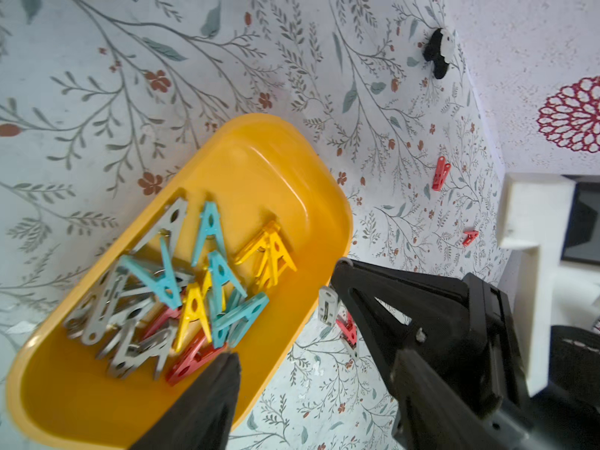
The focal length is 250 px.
### Moving forward 30 inches along where it's aimed, does the hand stay short of the red clothespin seen at <442, 167>? Return JSON.
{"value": false}

### Which way is the red clothespin seen at <442, 167> from the fingertips, left or right, and how far? (Unit: inches) Return JSON. Count left as positive.
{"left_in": -8.6}

